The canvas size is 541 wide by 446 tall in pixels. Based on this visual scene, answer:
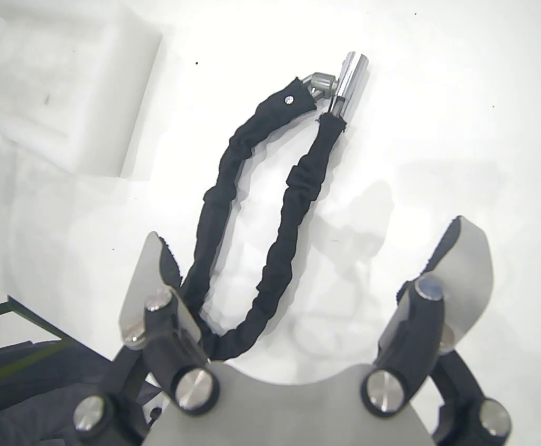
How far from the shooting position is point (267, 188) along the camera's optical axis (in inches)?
9.14

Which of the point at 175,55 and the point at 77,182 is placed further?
the point at 77,182

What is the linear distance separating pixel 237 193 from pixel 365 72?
0.495ft

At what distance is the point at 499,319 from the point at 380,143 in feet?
0.557

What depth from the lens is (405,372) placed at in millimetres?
61

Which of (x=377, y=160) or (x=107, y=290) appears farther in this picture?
(x=107, y=290)

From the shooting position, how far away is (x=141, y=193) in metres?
0.278

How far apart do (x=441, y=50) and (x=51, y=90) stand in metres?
0.397

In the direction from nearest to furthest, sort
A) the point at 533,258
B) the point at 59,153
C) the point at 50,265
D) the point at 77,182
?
the point at 533,258
the point at 59,153
the point at 77,182
the point at 50,265

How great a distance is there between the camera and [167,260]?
0.105 metres

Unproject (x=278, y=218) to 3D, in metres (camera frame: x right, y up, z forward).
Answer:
(0.008, 0.004, 0.231)

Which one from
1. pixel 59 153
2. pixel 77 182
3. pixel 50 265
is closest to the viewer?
pixel 59 153

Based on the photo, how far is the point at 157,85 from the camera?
0.260 m

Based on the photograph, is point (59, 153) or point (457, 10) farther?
point (59, 153)

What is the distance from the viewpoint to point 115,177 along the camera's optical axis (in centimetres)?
28.7

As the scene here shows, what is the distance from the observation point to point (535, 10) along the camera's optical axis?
0.490ft

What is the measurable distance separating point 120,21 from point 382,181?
264 mm

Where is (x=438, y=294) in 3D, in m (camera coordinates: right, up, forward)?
(0.053, -0.023, 0.074)

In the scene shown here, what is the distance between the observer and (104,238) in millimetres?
301

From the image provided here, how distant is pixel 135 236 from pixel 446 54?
1.105 feet

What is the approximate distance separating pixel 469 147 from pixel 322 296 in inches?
6.68

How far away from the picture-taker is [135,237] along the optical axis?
11.28 inches

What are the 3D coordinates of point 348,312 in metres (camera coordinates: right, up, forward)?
(0.069, -0.079, 0.217)
